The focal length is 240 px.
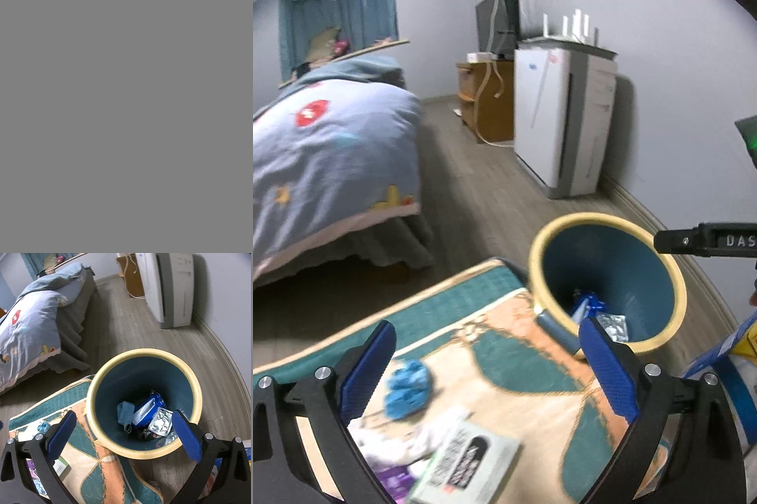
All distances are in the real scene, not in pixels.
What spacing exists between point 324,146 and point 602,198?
96.6 centimetres

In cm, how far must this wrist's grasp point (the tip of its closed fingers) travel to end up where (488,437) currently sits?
15.1

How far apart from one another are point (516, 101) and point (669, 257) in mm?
895

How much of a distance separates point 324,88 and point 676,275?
0.78 metres

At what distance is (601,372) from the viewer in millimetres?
86

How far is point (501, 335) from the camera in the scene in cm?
28.7

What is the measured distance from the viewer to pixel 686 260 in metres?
0.62

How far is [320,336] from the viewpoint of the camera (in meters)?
0.47

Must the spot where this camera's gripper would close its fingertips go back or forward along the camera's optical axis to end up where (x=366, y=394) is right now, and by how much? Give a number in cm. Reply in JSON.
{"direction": "back", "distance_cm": 6.1}

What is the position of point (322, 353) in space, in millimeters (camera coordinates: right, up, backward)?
(-248, -141, -234)

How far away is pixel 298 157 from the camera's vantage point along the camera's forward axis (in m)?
0.28

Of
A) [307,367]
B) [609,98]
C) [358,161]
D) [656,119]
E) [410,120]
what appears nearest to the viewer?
[307,367]

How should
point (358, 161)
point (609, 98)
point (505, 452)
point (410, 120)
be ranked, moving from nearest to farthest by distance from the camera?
1. point (505, 452)
2. point (358, 161)
3. point (410, 120)
4. point (609, 98)

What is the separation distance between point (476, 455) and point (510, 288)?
0.727ft

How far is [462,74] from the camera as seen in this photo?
46.30 inches

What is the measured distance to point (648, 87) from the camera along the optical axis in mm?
545

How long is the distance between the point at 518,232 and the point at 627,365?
0.71m

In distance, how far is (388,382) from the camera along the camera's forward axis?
9.22 inches

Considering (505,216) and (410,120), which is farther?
(505,216)

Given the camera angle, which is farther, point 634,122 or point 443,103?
point 443,103

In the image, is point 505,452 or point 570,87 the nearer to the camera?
point 505,452

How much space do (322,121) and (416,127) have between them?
0.18 meters

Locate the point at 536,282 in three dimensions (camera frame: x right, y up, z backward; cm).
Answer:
(4.0, -4.0, -30.6)

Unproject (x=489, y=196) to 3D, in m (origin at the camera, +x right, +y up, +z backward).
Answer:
(-0.058, 0.217, -0.913)

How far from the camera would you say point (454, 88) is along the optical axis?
7.643 feet

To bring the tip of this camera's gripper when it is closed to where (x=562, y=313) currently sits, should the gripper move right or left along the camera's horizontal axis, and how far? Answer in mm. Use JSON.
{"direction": "right", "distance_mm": 78}

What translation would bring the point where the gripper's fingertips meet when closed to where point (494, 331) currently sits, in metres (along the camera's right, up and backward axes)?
(-0.004, -0.063, -0.161)
